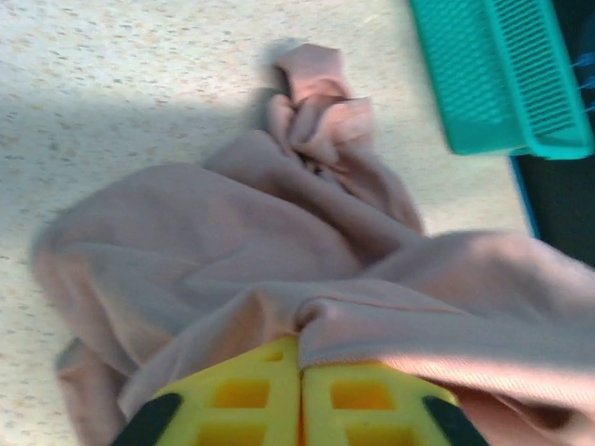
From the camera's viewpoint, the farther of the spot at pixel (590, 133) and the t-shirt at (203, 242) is the spot at pixel (590, 133).
